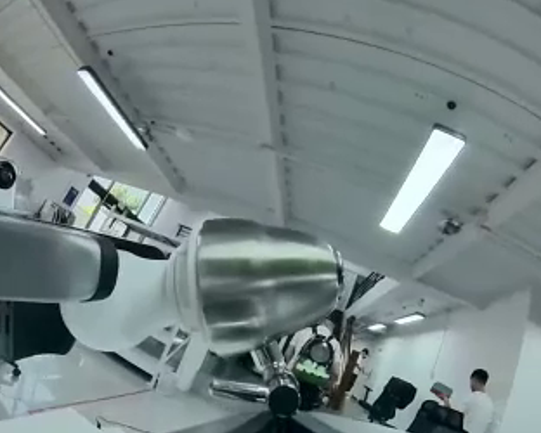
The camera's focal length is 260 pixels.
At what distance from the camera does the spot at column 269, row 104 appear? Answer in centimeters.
Estimated at 209.3 centimeters.
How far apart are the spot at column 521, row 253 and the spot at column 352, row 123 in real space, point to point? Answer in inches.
Estimated: 85.3 inches.
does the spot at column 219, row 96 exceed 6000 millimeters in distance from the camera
no
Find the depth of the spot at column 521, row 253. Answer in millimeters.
The spot at column 521, row 253 sits about 2041 millimeters away.
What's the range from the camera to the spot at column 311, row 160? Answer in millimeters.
Looks like 2634 millimeters.
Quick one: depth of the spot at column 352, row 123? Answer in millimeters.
About 2084 millimeters.
